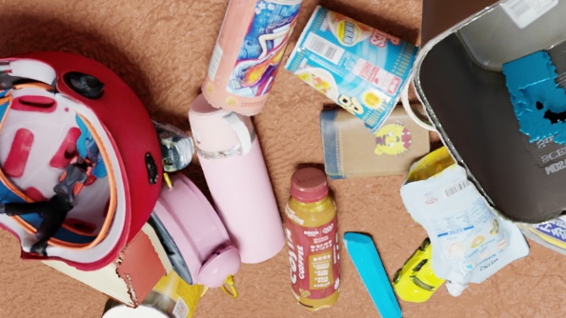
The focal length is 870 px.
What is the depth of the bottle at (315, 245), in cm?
98.5
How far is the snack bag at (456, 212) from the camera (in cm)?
95.0
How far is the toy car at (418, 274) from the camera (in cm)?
101.7
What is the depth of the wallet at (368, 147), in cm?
92.7
